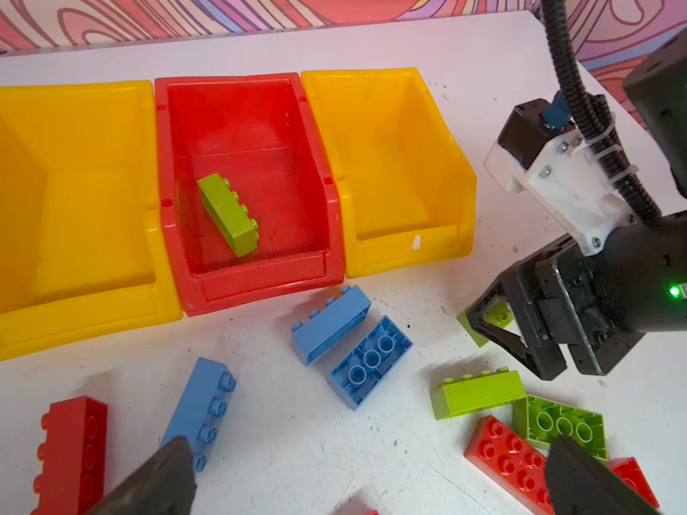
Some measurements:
Q1. What's the depth of the light blue lego at <199, 414> in this frame, in cm?
A1. 23.2cm.

Q2. gripper has to go right for the yellow bin at <43, 263>? Reply YES or NO.
A2. NO.

Q3. I need to line up with the lime green lego at <238, 227>. How far sideways, in cm?
A3. 10.4cm left.

Q4. If the end effector travels 6cm straight along where it's pointed, does it stop short of the red lego at <72, 452>? Reply YES or NO.
A4. YES.

Q5. distance left right from fingers to the light blue lego at <199, 414>, in cm?
A5. 10.7cm left.

Q6. From where this photo was taken, how far away is the yellow bin at <43, 263>, in cm?
A6. 28.9cm.

Q7. Does reaching the red lego at <72, 452> mean moving the hand left or right?
A7. Left.

